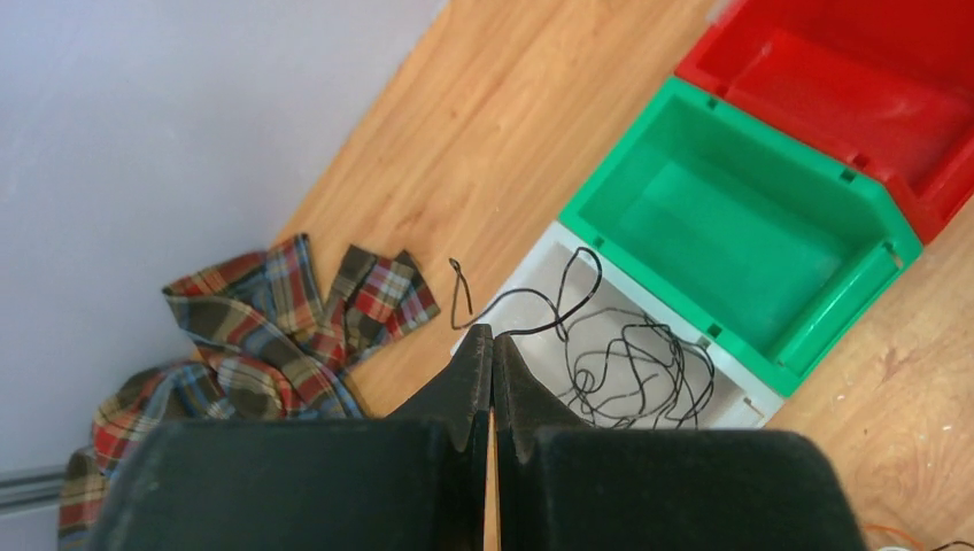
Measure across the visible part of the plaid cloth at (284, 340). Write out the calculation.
Physical size: about 35.3 cm
Edges: (92, 431), (420, 277)
Size in the image = sqrt((420 - 92)^2 + (431 - 277)^2) = 362 px
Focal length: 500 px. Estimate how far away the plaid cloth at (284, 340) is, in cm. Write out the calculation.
Depth = focal length * physical size / size in the image = 500 * 35.3 / 362 = 48.8 cm
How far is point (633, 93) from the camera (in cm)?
41.5
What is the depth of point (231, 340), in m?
0.49
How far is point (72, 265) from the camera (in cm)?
42.2
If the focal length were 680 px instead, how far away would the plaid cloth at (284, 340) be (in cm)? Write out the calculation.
Depth = focal length * physical size / size in the image = 680 * 35.3 / 362 = 66.3 cm
